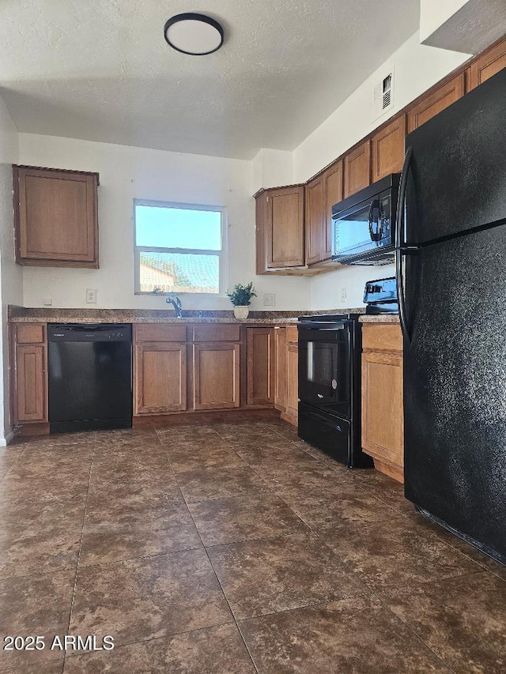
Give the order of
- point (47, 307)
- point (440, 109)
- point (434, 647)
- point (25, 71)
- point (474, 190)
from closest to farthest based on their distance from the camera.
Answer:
point (434, 647) < point (474, 190) < point (440, 109) < point (25, 71) < point (47, 307)

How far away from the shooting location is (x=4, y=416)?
3.32m

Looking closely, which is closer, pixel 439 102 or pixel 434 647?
pixel 434 647

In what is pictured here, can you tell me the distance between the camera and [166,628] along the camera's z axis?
1210 mm

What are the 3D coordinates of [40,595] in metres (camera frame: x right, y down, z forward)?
(-0.65, 0.79, 1.37)

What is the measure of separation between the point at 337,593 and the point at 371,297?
2.05 metres

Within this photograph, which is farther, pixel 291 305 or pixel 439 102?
pixel 291 305

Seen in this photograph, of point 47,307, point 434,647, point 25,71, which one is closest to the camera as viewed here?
point 434,647

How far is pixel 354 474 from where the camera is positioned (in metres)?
2.54

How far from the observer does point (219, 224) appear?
15.5ft

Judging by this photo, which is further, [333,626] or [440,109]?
[440,109]

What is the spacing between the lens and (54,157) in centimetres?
416

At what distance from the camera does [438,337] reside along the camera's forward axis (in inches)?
68.6

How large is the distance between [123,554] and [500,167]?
1.85 meters

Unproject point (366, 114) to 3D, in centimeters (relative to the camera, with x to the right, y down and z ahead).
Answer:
(84, -165, 332)

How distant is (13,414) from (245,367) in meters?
1.93

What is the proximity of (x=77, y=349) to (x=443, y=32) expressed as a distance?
10.5ft

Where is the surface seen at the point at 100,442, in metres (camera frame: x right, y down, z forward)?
(-1.12, 0.78, 3.32)

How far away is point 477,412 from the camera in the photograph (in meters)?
1.56

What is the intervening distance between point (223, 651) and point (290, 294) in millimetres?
3913

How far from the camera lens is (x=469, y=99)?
1603mm

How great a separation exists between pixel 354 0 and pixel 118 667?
10.1 ft

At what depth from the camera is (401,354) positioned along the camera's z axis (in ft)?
7.32
